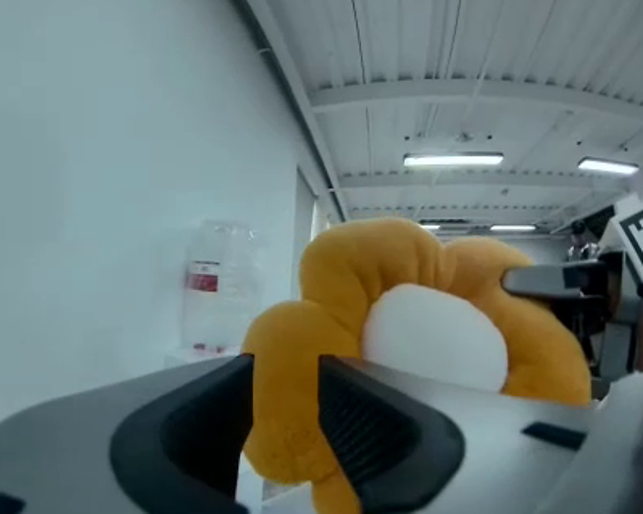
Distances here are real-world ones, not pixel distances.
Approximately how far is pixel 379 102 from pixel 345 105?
0.296m

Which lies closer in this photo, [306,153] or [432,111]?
[432,111]

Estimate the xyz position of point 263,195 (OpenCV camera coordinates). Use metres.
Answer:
(-0.371, -0.398, 1.507)

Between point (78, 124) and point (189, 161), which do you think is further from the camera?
point (189, 161)

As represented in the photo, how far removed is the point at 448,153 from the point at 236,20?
7.872 feet

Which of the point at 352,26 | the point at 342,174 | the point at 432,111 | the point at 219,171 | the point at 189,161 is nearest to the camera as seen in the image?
the point at 189,161

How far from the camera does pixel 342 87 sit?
1902 millimetres

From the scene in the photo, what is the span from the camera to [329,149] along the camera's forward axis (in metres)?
2.985

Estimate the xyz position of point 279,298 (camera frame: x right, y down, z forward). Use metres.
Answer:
(-0.309, 0.318, 1.795)

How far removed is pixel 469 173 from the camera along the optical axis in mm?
3392

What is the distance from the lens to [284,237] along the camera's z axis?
74.46 inches

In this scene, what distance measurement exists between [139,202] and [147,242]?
5.15 inches

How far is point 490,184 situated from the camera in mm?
3329

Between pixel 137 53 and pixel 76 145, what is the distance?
408mm

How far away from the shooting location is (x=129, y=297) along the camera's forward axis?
580 mm

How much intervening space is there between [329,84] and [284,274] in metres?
1.725

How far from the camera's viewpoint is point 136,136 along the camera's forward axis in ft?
1.842

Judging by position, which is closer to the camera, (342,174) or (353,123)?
(353,123)

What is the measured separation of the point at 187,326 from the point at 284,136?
5.579 ft

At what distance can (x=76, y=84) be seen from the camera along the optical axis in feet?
1.116

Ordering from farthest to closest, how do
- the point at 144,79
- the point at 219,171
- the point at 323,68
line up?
the point at 323,68, the point at 219,171, the point at 144,79

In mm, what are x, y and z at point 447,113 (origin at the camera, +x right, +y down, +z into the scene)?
(1341, -1445, 2190)

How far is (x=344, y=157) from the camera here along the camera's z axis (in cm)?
318.5
